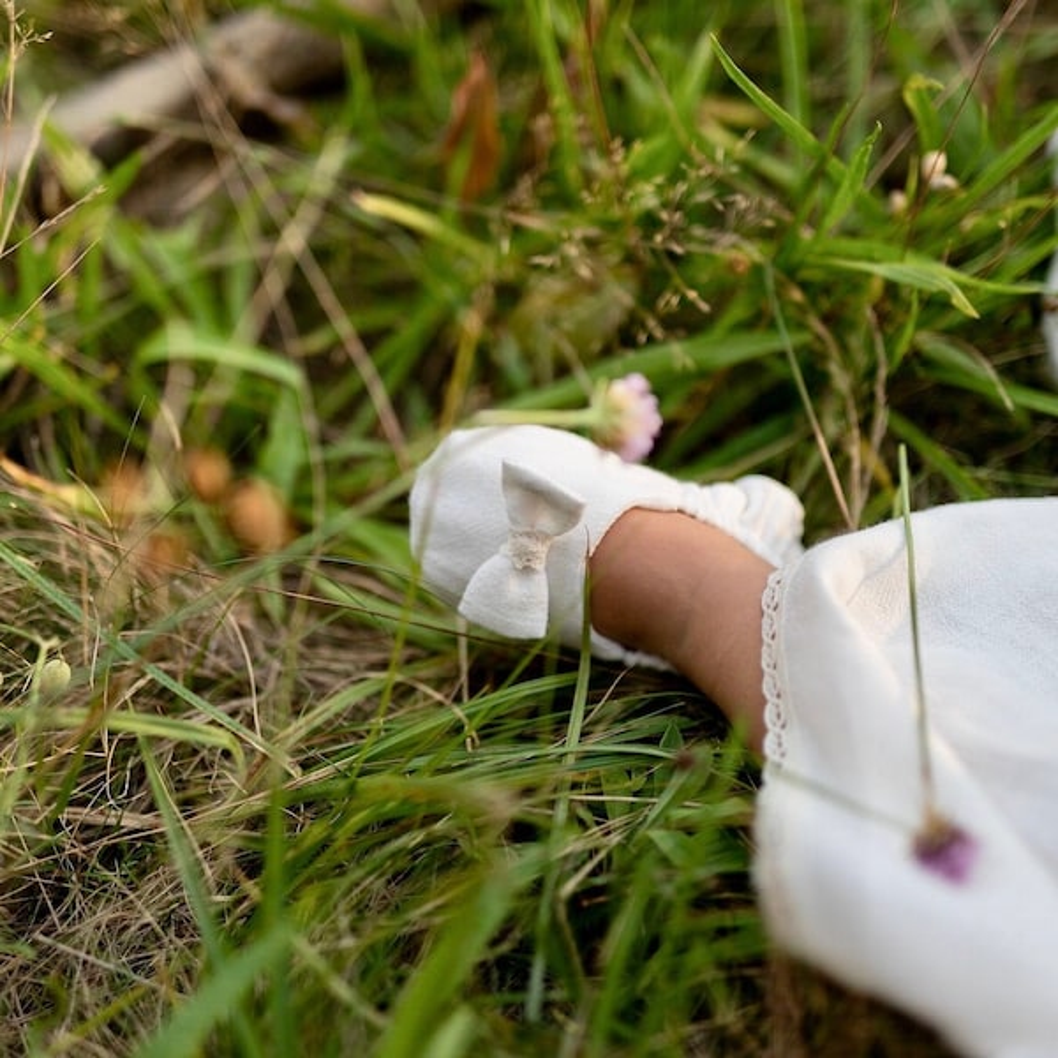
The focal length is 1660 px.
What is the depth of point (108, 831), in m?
0.428
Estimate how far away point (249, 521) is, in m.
0.521
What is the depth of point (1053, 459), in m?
0.517
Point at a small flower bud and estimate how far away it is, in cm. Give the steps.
Pixel: (630, 418)
Edge pixels: (628, 461), (630, 374)
Size in the image = sqrt((630 - 628)^2 + (461 - 374)^2) = 87 px
Actual size: about 2.4 cm
Depth = focal length * actual size / size in the image = 1660 * 2.4 / 87 = 45.8 cm
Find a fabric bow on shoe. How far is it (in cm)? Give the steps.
Pixel: (521, 556)
Edge pixels: (499, 633), (545, 478)
Size in the image = sqrt((545 - 499)^2 + (633 - 478)^2) = 162 px
Actual size: about 4.0 cm
Depth = focal length * actual size / size in the image = 1660 * 4.0 / 162 = 41.0 cm
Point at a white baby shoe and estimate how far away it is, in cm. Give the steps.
Pixel: (556, 519)
Edge pixels: (411, 529), (803, 515)
Size in the image = sqrt((803 - 411)^2 + (529 - 515)^2) = 392 px
Actual size: about 10.0 cm
Depth = focal length * actual size / size in the image = 1660 * 10.0 / 392 = 42.3 cm
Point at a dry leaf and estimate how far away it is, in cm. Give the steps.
Pixel: (475, 129)
Edge pixels: (471, 200), (476, 52)
Size in the image = sqrt((476 - 471)^2 + (200 - 52)^2) = 148 px
Actual size: about 5.0 cm
Depth = focal length * actual size / size in the image = 1660 * 5.0 / 148 = 56.1 cm
